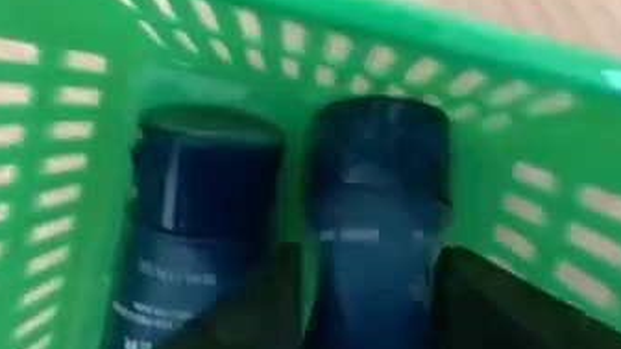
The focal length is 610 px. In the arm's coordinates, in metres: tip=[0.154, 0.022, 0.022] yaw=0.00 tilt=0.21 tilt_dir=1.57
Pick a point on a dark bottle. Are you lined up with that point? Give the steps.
Dark bottle: at (374, 263)
Spot straight below the gripper: (368, 270)
Gap right in the picture ≈ 0.000 m
Gap up in the picture ≈ 0.007 m
Picture right, in the arm's axes = (cos(yaw), sin(yaw)) = (cos(0.00), sin(0.00)) = (1.000, 0.000)
Picture up, in the arm's axes = (-sin(yaw), cos(yaw)) = (0.000, 1.000)
Move = gap right × picture right + gap up × picture up = 0.000 × (1.000, 0.000) + 0.007 × (0.000, 1.000) = (0.000, 0.007) m
Goal = tip + move = (0.154, 0.022) + (0.000, 0.007) = (0.154, 0.029) m
Length of the move = √(0.000² + 0.007²) = 0.007 m
Lined up (within 0.02 m)? 0.007 < 0.02, so yes
